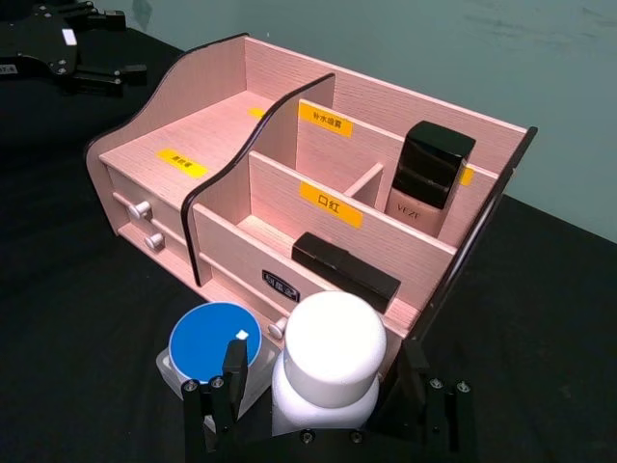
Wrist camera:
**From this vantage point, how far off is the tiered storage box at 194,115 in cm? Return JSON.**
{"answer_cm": 35.7}

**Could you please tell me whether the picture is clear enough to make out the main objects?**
Yes, the main objects are clear and reasonably well lit.

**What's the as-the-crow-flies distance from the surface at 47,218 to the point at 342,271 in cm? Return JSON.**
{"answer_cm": 29.5}

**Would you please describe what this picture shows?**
A light pinkish wood-grain desktop organizer with drawers and yellow labels holds a few cosmetic items, with a white container and a blue-lidded container in front of it near a black gripper.

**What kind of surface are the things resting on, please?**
They are resting on a surface covered with black cloth.

